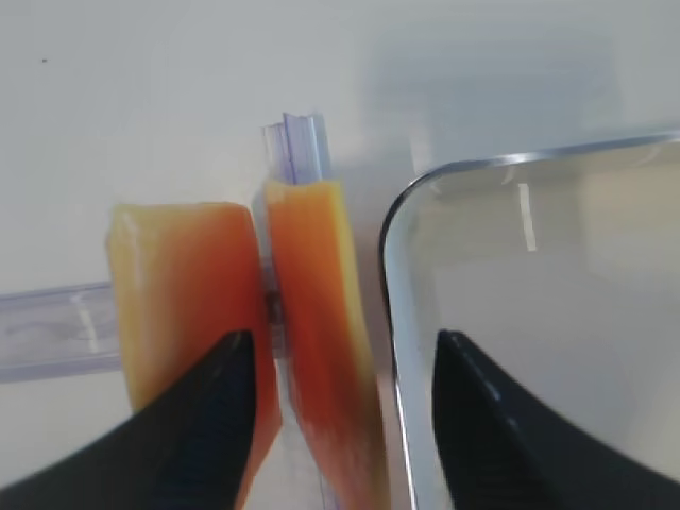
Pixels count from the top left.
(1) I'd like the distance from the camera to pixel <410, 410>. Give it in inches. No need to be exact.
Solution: 8
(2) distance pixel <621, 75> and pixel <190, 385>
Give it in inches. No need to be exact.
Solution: 7
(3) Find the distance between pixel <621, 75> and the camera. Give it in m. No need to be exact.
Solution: 0.18
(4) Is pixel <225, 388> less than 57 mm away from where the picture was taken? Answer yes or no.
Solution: No
